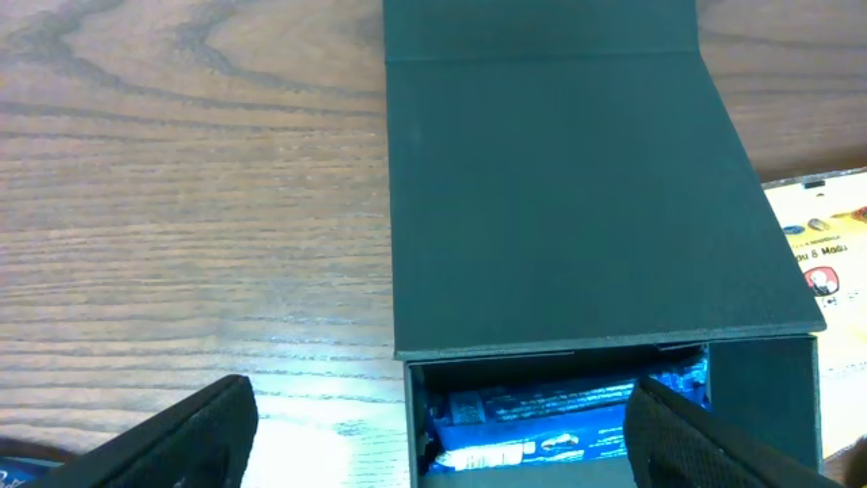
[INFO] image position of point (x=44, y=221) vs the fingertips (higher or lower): Higher.
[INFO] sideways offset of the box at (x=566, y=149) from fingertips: 7.2 cm right.
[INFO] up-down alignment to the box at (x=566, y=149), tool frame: 1.3 cm up.
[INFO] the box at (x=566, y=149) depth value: 24.2 cm.
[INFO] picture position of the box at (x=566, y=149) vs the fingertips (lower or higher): Higher.
